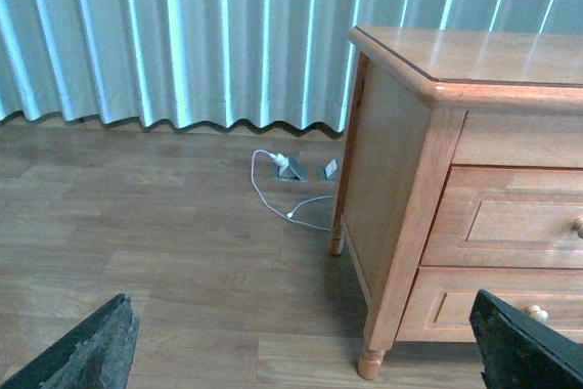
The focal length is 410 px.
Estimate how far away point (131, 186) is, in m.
1.313
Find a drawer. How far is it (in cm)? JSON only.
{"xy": [500, 217], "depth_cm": 50.2}
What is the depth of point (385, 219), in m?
0.587
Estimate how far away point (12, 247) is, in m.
1.025
